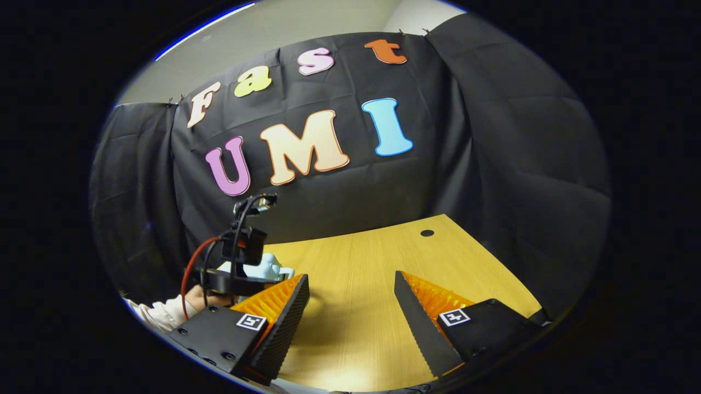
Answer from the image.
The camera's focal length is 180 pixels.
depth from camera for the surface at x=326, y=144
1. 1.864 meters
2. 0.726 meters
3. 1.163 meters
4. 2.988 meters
2
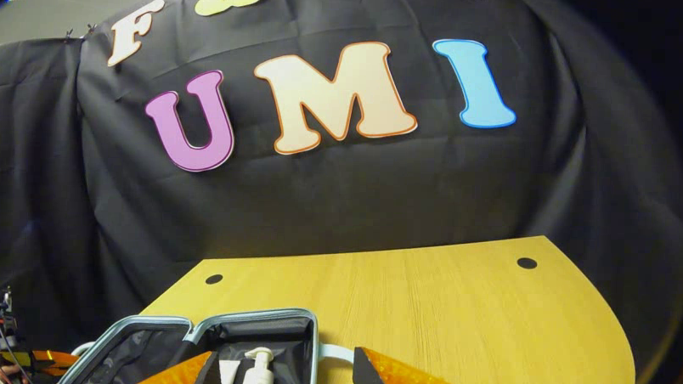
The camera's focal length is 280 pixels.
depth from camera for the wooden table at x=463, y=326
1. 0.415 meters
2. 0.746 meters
1
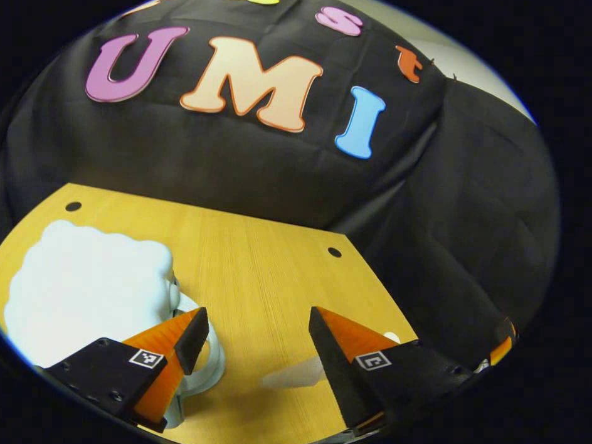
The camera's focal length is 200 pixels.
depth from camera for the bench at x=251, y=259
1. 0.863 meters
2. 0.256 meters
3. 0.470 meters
3
